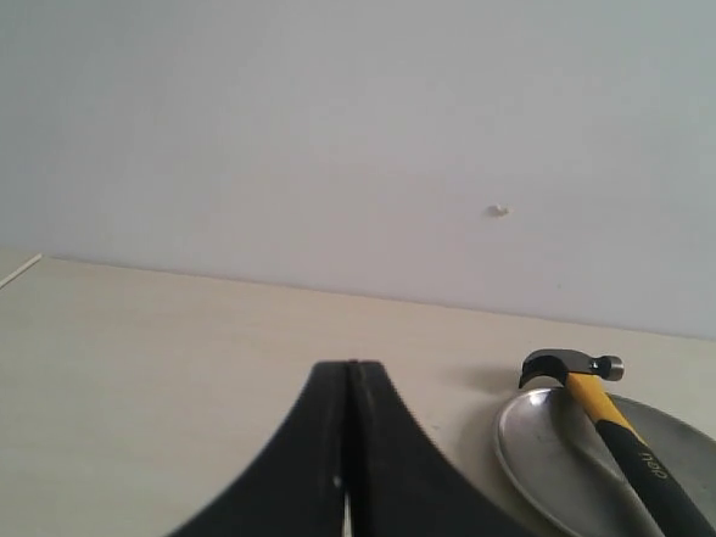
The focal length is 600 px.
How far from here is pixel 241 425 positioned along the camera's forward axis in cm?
47.0

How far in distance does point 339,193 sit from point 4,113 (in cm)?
36.4

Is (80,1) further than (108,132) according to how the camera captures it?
No

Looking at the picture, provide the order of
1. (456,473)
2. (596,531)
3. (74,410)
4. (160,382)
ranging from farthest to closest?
1. (160,382)
2. (74,410)
3. (596,531)
4. (456,473)

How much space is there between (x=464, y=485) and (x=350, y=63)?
1.874ft

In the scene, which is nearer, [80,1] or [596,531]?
[596,531]

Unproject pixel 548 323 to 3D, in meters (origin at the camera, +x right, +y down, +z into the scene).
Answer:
(0.220, 0.063, 0.704)

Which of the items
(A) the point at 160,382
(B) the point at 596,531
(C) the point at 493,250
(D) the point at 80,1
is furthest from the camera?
(C) the point at 493,250

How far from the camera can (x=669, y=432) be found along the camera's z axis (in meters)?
0.513

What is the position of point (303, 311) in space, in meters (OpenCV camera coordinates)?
(-0.060, 0.047, 0.658)

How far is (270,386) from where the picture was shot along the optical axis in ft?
1.713

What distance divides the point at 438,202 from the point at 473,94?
0.121 metres

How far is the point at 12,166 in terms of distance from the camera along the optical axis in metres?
0.654

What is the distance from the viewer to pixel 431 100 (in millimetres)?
614

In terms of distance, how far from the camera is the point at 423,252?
0.691m

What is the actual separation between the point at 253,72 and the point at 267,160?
92 mm

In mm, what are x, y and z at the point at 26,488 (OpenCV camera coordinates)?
(-212, 141, 389)

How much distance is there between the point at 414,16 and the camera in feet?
1.891

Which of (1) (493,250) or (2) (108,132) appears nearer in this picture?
(2) (108,132)

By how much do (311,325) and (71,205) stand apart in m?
0.307

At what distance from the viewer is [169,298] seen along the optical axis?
648 mm

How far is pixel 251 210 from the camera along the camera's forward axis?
2.203ft

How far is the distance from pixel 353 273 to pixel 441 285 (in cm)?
10.4
